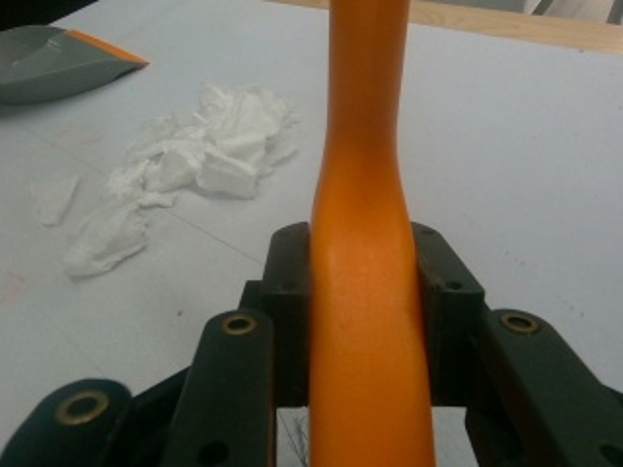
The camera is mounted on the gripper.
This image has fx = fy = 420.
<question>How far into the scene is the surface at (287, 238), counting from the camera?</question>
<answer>4.0 inches</answer>
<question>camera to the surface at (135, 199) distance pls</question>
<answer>10.9 inches</answer>
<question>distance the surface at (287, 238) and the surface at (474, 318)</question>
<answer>1.8 inches</answer>
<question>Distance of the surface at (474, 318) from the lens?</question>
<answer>3.0 inches</answer>
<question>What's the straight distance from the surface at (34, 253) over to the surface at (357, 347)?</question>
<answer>10.5 inches</answer>
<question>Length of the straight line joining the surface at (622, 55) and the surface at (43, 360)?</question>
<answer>18.5 inches</answer>
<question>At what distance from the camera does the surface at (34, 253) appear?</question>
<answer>10.6 inches</answer>
